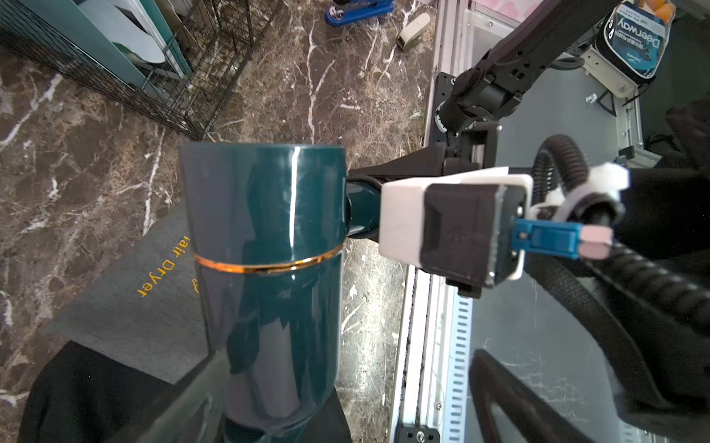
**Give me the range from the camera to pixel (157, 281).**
Around 302 mm

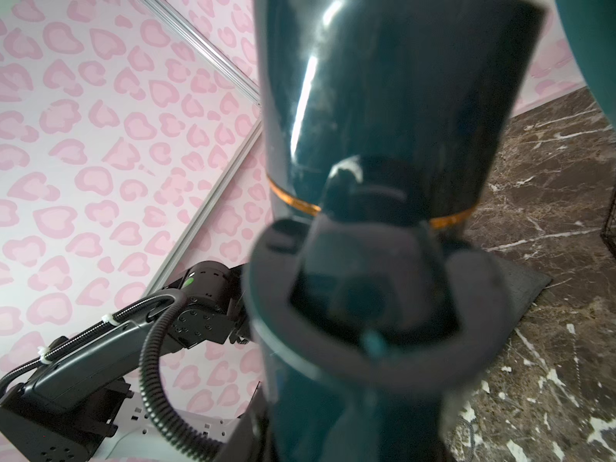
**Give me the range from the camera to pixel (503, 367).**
Around 316 mm

